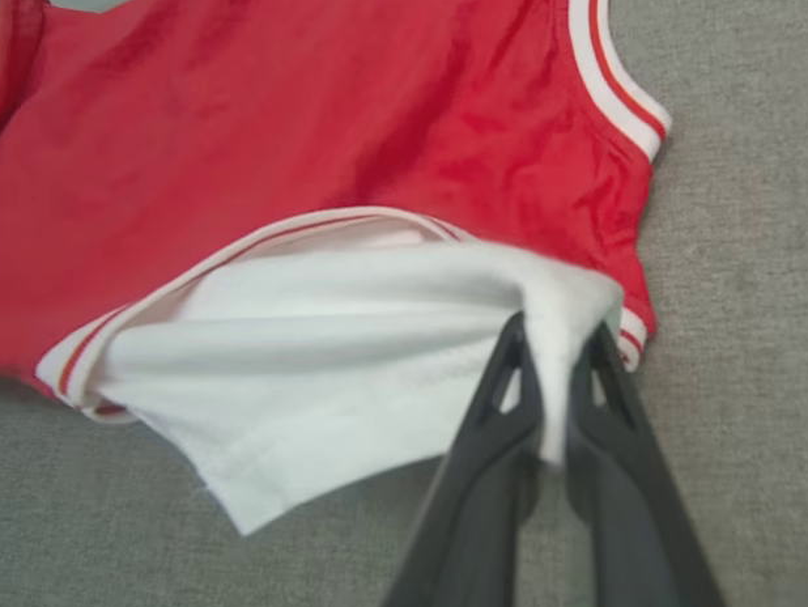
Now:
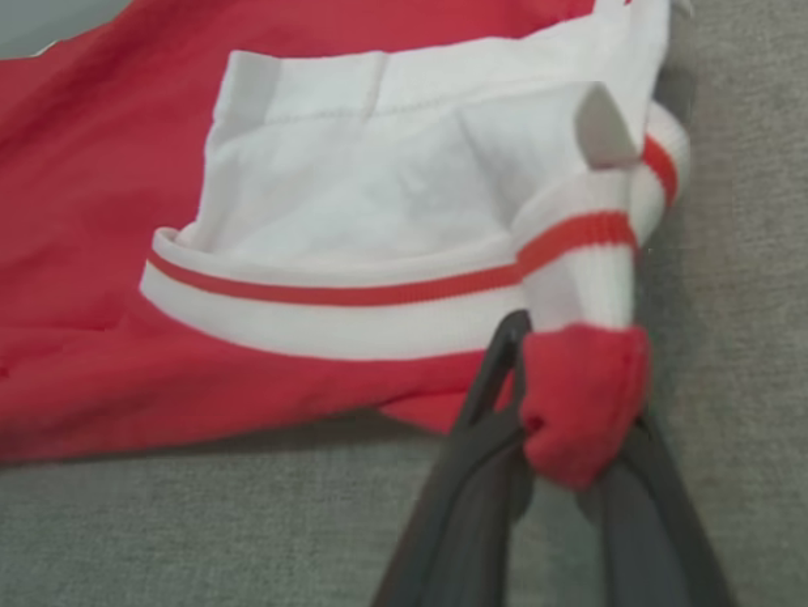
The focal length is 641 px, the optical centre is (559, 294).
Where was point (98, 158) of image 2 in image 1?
[113, 241]
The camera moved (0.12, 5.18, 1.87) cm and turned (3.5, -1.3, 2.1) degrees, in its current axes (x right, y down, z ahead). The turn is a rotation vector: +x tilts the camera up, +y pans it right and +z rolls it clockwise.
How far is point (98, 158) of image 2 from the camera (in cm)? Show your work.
Same point in image 1: (113, 241)
Lens distortion: small
With the camera's turn undone = (113, 241) rotated by (-3.5, 1.3, -2.1) degrees = (134, 297)
Parallax in y = 297 − 158 = 139 px
Pixels from centre = 297 − 294 = 3 px
Depth = (focal length × move down − pixels from centre × move ahead) / parallax = (641 × 5.18 − 3 × 1.87) / 139 = (3320.38 − 5.61) / 139 = 3314.77 / 139 = 23.8 cm
